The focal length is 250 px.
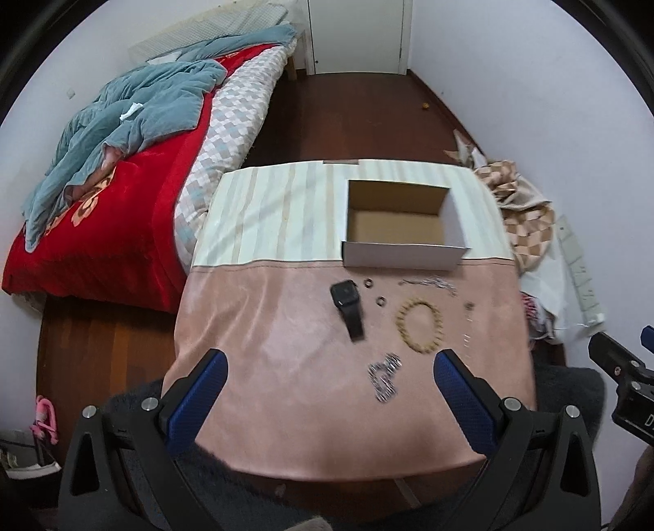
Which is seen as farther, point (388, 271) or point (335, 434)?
point (388, 271)

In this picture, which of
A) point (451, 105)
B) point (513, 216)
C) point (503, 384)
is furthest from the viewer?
point (451, 105)

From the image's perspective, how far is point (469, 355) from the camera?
1.012ft

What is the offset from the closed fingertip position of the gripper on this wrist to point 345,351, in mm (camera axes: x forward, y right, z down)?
(194, 22, 65)

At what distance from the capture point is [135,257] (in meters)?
0.430

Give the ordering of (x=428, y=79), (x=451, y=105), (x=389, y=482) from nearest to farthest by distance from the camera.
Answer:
1. (x=389, y=482)
2. (x=451, y=105)
3. (x=428, y=79)

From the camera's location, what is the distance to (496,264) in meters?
0.368

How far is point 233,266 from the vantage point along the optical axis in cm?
38.6

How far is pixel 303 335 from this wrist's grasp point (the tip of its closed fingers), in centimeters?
21.3

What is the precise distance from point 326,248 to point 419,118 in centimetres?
148.7

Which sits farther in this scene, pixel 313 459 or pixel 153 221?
pixel 153 221

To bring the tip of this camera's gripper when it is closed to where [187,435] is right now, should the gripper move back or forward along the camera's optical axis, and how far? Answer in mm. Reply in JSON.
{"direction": "back", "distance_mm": 65}

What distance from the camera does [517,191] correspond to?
0.710 m

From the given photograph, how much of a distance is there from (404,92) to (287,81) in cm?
100.4

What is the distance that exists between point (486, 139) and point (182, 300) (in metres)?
1.458

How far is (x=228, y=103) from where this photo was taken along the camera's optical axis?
613 millimetres

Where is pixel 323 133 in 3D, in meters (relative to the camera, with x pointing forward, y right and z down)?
(1.244, -0.032, -0.807)

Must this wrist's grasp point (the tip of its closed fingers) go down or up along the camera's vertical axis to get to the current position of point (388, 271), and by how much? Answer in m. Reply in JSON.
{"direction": "up", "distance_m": 0.044}

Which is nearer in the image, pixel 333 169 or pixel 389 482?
pixel 333 169

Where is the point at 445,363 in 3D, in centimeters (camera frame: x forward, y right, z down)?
(9.7, 5.1, 3.8)

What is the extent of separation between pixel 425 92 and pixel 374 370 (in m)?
2.137

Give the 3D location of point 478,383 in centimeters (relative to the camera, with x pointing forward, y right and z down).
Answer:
(7.7, 5.7, 4.0)

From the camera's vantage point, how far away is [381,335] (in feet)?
1.087

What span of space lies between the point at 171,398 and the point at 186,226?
1.424ft

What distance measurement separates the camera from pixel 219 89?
0.663 meters

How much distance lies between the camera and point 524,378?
281 millimetres
